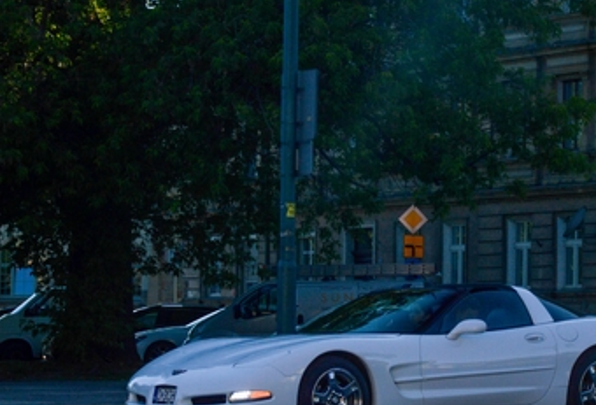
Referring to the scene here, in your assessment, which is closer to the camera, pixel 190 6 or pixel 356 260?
pixel 190 6

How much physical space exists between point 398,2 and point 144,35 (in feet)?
13.6

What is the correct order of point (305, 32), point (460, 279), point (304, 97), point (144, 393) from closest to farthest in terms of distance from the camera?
point (144, 393), point (304, 97), point (305, 32), point (460, 279)

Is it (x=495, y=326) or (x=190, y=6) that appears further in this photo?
(x=190, y=6)

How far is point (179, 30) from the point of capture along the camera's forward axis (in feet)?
92.1

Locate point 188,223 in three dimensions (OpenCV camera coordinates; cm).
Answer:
(-212, 41, 3388)

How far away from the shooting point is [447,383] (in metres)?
13.8

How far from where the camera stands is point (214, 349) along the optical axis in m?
13.5

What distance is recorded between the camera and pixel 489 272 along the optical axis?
167 ft

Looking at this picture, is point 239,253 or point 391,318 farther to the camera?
point 239,253

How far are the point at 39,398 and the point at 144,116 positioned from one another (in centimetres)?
865

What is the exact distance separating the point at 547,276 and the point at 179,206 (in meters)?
19.8

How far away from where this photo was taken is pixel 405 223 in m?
30.0

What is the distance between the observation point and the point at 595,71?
47.9 m

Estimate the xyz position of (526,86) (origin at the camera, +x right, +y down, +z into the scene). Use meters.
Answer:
(3.98, -2.01, 30.56)

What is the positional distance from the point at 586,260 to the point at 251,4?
70.9 ft

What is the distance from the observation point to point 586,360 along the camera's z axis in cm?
1462

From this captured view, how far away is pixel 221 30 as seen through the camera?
27981mm

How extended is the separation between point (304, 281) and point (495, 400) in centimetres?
1733

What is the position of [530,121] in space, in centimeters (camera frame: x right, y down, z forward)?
(404, -140, 3052)

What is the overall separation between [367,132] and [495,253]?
22809mm

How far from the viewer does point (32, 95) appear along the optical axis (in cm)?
2954

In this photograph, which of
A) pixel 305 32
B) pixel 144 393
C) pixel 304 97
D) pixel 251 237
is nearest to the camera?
pixel 144 393
